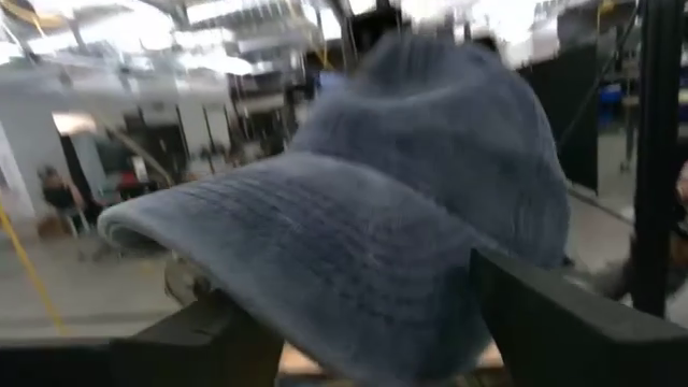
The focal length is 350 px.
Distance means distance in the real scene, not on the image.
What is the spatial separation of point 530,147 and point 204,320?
0.12m

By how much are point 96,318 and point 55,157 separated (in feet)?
9.30

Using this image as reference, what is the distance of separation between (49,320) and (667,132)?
4139 mm

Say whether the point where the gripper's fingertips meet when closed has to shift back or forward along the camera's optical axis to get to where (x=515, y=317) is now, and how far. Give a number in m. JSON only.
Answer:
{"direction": "back", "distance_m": 0.028}

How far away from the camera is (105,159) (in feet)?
13.58

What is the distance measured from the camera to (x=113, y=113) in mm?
4669

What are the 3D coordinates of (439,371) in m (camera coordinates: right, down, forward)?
(0.026, 0.050, 0.098)

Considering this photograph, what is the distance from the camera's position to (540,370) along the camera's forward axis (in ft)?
0.24

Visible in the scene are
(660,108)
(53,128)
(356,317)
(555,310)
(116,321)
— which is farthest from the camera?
(53,128)

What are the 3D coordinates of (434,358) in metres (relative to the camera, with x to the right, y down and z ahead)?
(0.025, 0.046, 0.099)

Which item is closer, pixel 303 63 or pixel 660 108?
pixel 660 108

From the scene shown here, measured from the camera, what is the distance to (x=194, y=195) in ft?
0.30

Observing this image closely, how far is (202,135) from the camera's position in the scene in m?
5.09

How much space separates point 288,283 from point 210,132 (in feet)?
18.05

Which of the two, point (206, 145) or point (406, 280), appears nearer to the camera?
point (406, 280)

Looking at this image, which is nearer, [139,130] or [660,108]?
[660,108]

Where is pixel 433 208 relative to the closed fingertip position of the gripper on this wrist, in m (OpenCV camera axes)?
(0.018, -0.016, 0.003)

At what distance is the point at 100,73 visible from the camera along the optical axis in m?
4.56

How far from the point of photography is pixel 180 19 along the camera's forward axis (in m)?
4.37

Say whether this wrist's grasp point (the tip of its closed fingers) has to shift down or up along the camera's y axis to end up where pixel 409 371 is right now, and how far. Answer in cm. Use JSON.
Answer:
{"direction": "down", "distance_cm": 2.9}

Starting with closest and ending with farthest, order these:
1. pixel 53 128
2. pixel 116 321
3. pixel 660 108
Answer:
pixel 660 108 → pixel 116 321 → pixel 53 128

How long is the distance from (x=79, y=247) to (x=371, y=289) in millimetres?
6197

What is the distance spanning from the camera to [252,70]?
501.5cm

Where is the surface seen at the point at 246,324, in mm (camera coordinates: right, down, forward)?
(-20, 25, 69)

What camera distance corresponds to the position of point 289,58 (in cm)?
502.4

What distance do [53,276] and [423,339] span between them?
208.58 inches

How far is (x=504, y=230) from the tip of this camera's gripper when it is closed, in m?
0.05
